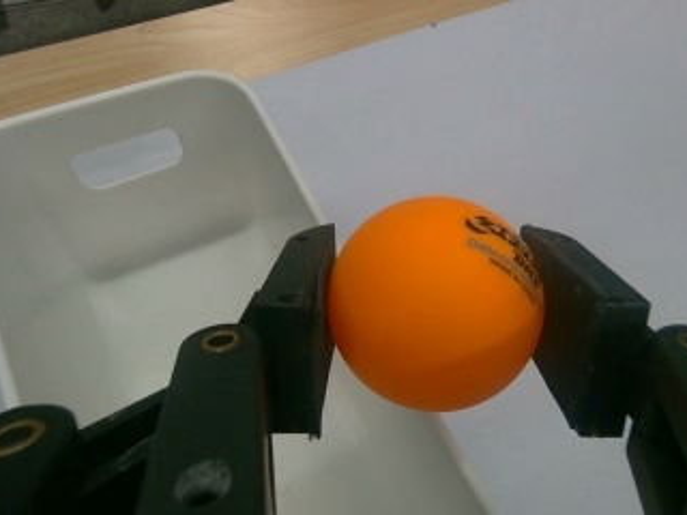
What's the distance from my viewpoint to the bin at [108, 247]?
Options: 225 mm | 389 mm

225 mm

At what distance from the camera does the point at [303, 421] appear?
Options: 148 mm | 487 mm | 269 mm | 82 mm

82 mm

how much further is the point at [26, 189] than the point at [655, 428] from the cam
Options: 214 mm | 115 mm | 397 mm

115 mm

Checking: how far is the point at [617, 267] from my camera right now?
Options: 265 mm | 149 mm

265 mm

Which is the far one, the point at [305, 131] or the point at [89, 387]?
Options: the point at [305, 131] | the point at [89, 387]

the point at [305, 131]

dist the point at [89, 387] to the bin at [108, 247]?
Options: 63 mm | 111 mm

63 mm

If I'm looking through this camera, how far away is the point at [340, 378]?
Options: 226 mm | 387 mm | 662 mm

226 mm

